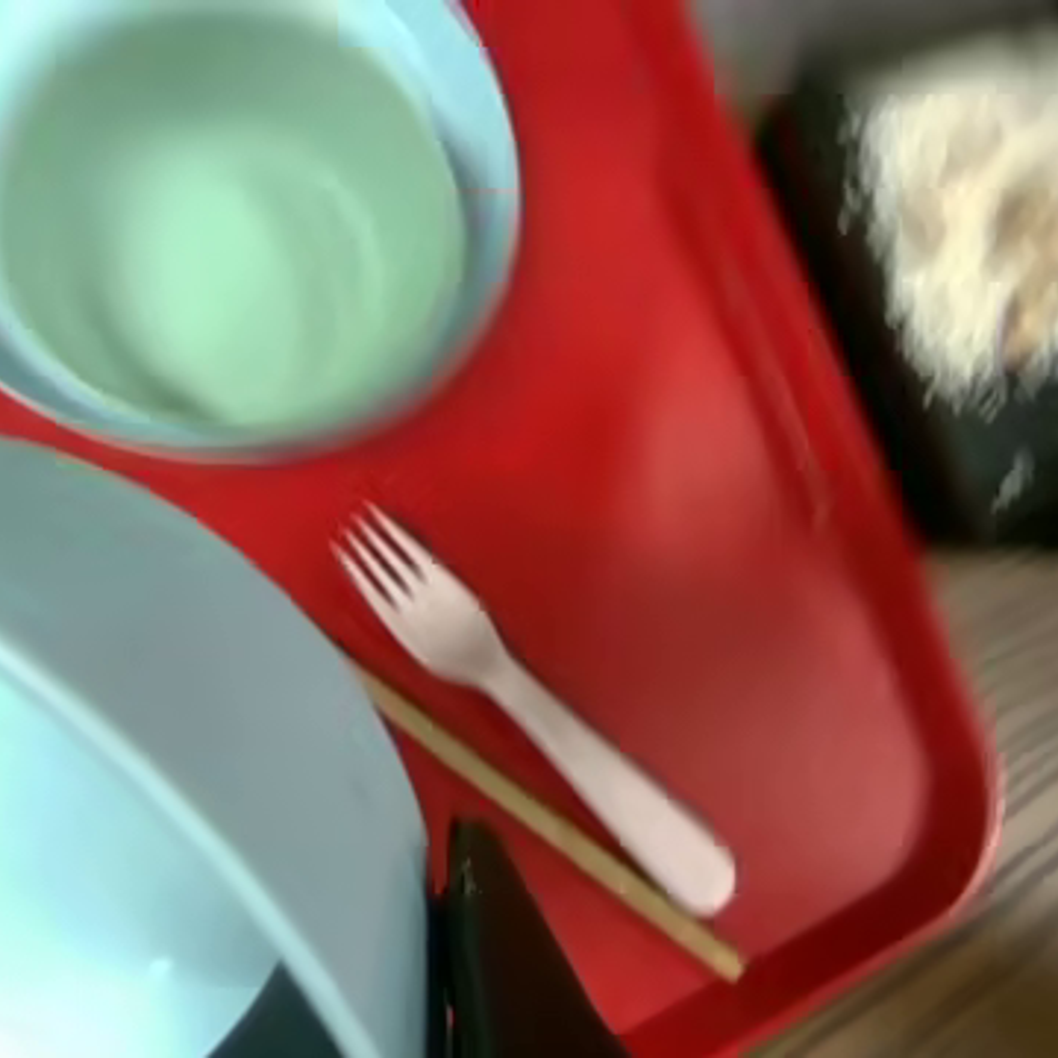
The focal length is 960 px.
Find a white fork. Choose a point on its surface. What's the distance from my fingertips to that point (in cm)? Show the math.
Where the fingertips would meet: pixel (426, 870), depth ≈ 9.5 cm
White fork: pixel (421, 601), depth ≈ 27.7 cm
Ahead = object depth − fingertip depth = 27.7 − 9.5 = 18.2 cm
Right of the fingertips ≈ -0.3 cm
Down from the fingertips ≈ -1.4 cm
Distance = √(ahead² + right² + down²) = √(18.2² + (-0.3)² + (-1.4)²) = 18.3 cm
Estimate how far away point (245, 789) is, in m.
0.067
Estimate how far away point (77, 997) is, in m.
0.116
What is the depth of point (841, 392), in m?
0.315
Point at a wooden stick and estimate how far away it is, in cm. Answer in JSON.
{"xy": [454, 753], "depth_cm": 27.4}
